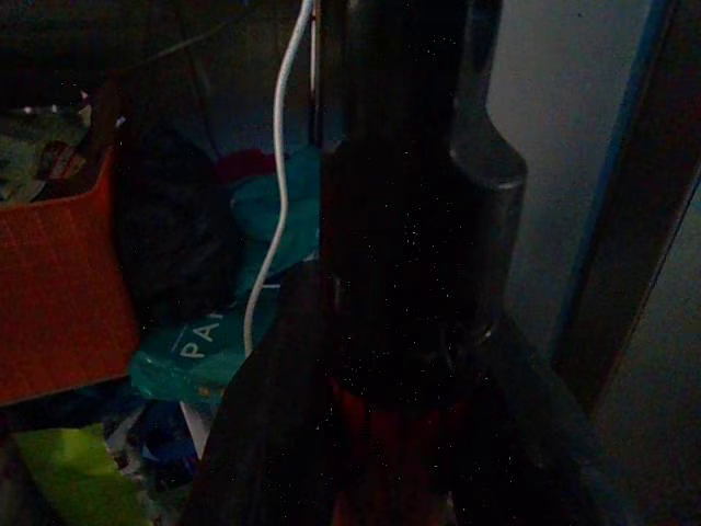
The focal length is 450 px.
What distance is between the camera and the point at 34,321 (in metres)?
0.377

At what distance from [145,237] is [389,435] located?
1.275 ft

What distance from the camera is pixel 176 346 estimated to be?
1.449 feet

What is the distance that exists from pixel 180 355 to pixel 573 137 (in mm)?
393

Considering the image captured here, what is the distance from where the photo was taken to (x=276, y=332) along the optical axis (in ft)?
0.223

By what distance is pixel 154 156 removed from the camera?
18.09 inches

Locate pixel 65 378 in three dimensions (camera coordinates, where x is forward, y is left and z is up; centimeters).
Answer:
(42.6, 27.7, -11.1)

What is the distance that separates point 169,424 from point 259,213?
28.8 centimetres

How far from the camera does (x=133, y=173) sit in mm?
434

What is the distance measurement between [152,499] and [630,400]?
559mm

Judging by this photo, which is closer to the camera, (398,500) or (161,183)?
(398,500)

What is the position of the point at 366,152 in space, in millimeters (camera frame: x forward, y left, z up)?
(57, -2, 14)

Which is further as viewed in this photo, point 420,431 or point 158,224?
point 158,224

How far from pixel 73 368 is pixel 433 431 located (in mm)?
460

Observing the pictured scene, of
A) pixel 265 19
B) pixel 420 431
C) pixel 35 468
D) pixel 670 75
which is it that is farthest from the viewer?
pixel 265 19

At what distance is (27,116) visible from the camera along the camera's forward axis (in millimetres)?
480

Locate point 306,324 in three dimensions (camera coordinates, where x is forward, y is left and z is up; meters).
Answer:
(0.068, 0.007, -0.009)

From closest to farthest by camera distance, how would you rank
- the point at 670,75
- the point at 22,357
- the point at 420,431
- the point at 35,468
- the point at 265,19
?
the point at 420,431 → the point at 670,75 → the point at 22,357 → the point at 35,468 → the point at 265,19

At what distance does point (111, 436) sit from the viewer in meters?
0.509

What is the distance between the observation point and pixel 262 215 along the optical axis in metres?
0.522

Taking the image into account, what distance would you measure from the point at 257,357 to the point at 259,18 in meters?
0.691

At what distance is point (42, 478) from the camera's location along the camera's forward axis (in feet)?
1.698

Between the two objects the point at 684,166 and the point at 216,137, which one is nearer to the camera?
the point at 684,166
